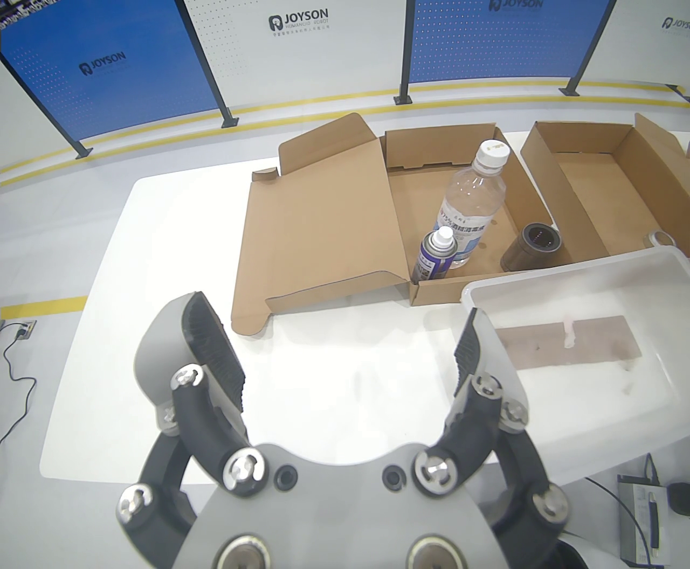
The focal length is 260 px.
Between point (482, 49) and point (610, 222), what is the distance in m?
2.33

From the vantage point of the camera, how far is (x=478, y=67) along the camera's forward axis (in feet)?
6.33

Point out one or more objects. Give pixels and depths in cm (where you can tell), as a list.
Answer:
- water bottle [475, 205]
- black bearing [532, 248]: 33.0 cm
- spray can [434, 252]: 30.9 cm
- table [161, 226]: 50.8 cm
- clear plastic tray [593, 270]

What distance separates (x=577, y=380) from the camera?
0.32m

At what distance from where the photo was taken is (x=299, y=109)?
2.14m

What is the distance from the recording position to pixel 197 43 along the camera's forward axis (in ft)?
5.58

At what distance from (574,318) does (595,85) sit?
3.19m

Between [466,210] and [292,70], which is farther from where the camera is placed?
[292,70]

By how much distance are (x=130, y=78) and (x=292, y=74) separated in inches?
49.70

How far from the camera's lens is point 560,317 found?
0.35 m

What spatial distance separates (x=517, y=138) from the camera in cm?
53.2

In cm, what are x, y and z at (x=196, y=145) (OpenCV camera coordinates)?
(-120.3, -126.4, 209.0)

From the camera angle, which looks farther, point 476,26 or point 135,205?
point 476,26

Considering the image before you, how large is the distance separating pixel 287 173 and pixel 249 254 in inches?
7.80

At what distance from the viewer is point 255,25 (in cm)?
164.9

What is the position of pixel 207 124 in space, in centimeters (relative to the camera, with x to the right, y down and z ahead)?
(-115.8, -150.1, 217.8)

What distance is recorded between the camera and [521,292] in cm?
33.1

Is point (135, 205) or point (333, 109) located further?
point (333, 109)
